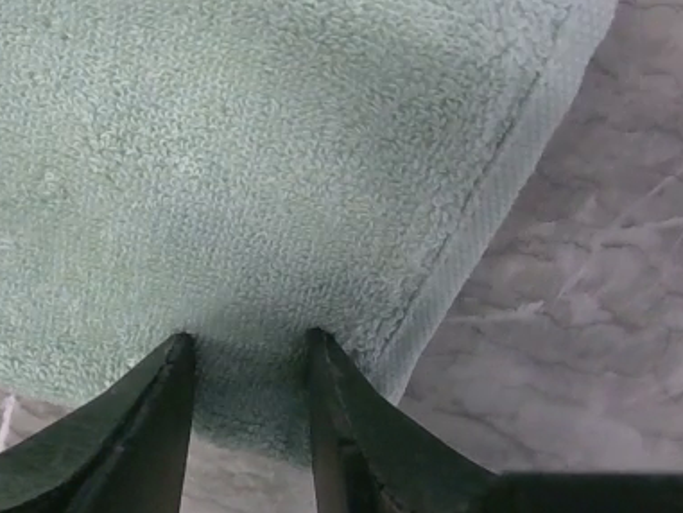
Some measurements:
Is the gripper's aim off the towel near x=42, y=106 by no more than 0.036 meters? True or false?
false

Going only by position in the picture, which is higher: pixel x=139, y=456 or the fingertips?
the fingertips

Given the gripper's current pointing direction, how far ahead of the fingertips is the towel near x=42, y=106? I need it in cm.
2.8

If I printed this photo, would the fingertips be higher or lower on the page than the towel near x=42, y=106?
lower

